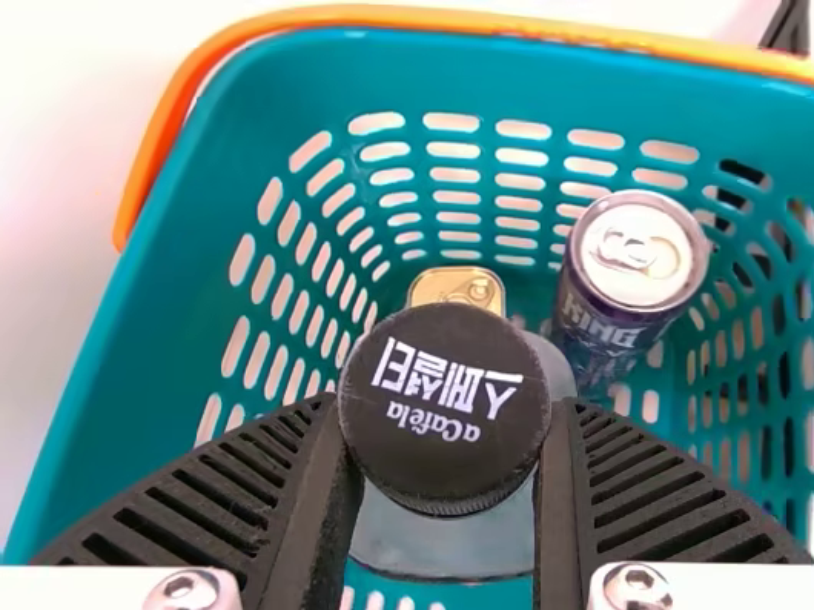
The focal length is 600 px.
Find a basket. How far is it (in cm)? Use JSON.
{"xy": [354, 155], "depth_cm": 28.7}
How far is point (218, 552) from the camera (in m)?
0.079
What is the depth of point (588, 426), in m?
0.115
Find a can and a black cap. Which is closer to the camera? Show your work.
Can: at (636, 260), depth ≈ 23.9 cm
Black cap: at (441, 391), depth ≈ 11.0 cm
Comparison: 11.0 < 23.9
Closer to the camera: black cap
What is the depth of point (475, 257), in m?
0.377
